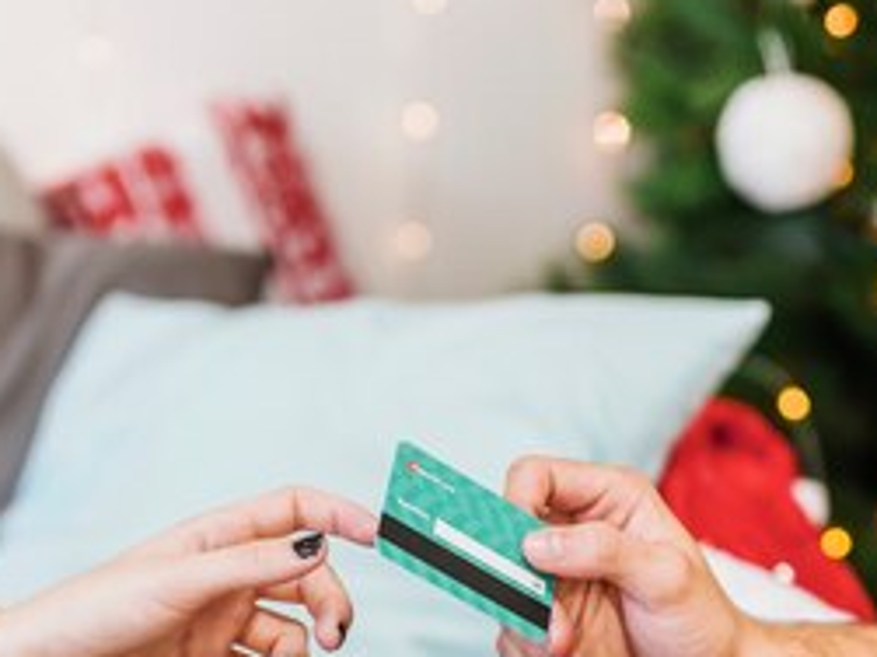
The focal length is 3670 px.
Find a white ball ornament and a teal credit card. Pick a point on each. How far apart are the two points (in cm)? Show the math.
White ball ornament: at (784, 141), depth ≈ 272.5 cm
Teal credit card: at (462, 539), depth ≈ 153.8 cm
Gap in the image plane ≈ 39.2 cm
Depth gap = 272.5 - 153.8 = 118.7 cm
Distance = √(gap in the image plane² + depth gap²) = √(39.2² + 118.7²) = 125.0 cm
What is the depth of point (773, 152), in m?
2.731
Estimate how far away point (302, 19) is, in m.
3.050
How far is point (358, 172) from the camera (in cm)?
314.4
